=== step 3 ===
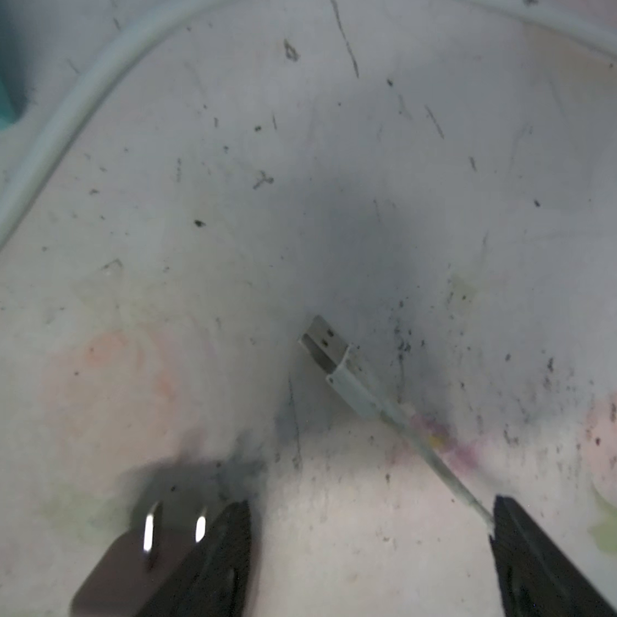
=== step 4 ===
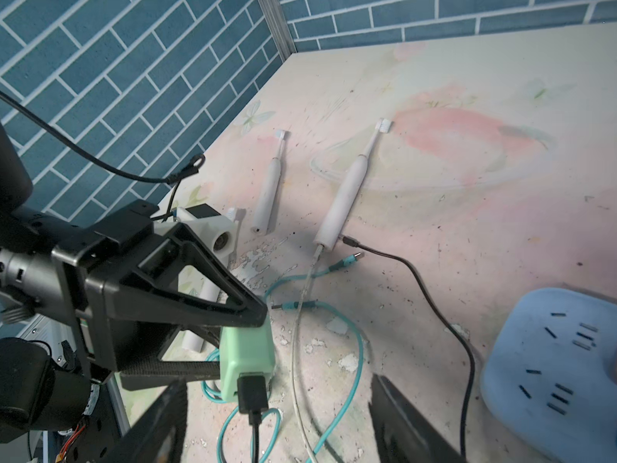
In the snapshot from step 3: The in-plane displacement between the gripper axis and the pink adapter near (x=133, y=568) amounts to 6.2 cm to the left and 1.5 cm down.
